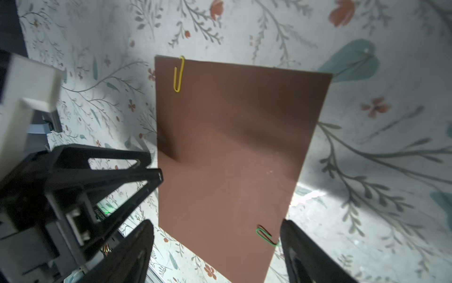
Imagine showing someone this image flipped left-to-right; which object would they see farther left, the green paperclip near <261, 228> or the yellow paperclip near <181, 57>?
The green paperclip
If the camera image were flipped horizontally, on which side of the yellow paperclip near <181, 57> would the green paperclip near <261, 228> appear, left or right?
Left
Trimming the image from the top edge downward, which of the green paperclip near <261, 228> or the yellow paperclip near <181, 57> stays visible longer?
The green paperclip
